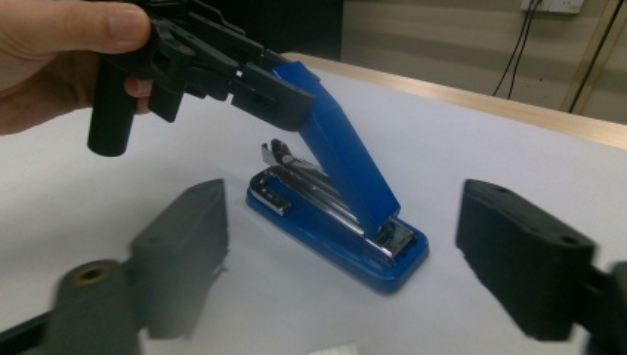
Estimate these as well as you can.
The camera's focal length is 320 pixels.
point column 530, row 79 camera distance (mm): 1248
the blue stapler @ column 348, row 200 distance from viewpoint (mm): 184
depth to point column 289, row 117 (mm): 170
